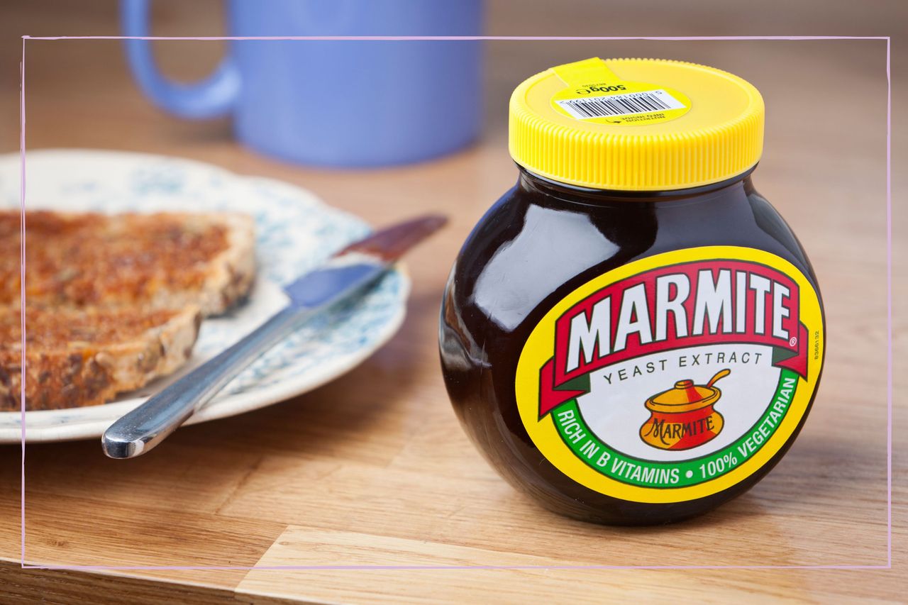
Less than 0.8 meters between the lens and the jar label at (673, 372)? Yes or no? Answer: Yes
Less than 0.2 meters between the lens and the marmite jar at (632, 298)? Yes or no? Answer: No
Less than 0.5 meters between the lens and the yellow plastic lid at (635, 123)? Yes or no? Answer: Yes
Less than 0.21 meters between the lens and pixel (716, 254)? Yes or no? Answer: No
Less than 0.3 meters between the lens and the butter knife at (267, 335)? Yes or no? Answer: No
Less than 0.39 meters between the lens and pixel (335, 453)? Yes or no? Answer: No
